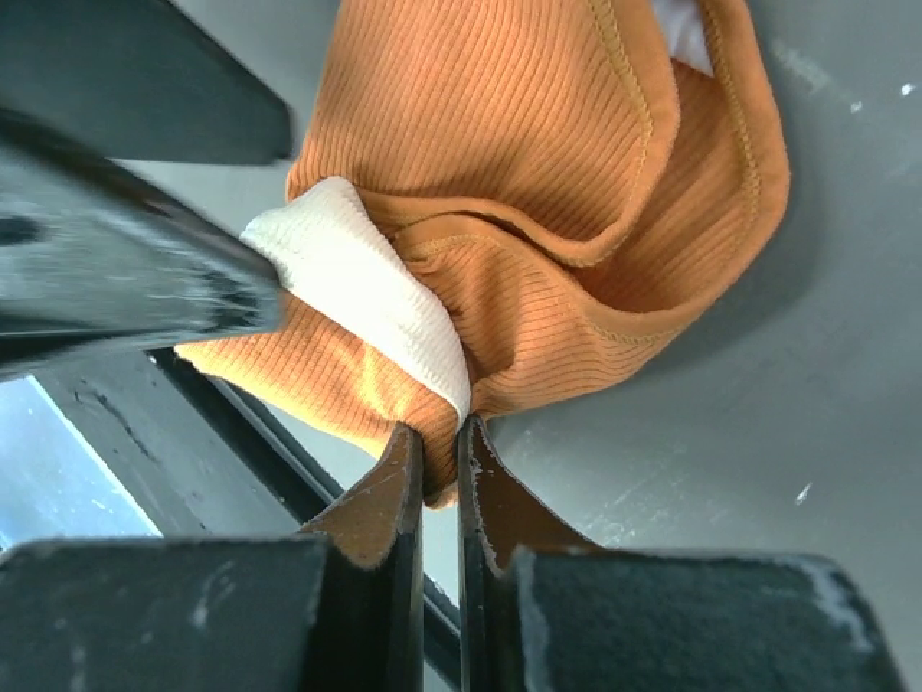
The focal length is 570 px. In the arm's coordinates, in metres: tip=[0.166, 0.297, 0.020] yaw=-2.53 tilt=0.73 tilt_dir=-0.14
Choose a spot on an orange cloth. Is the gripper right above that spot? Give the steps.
Orange cloth: pixel (578, 188)
Spot straight below the gripper: (473, 406)
Error right in the picture ≈ 0.030 m
Error up in the picture ≈ 0.063 m
Picture right, in the arm's axes = (cos(yaw), sin(yaw)) = (cos(-2.53), sin(-2.53)) = (-0.819, -0.574)
Picture up, in the arm's axes = (-sin(yaw), cos(yaw)) = (0.574, -0.819)
Move = error right * picture right + error up * picture up = 0.030 * (-0.819, -0.574) + 0.063 * (0.574, -0.819) = (0.012, -0.069) m
Target = tip + move = (0.166, 0.297) + (0.012, -0.069) = (0.178, 0.228) m
Length of the move = sqrt(0.012^2 + (-0.069)^2) = 0.070 m
Lined up (within 0.02 m)? 0.070 >= 0.02, so no
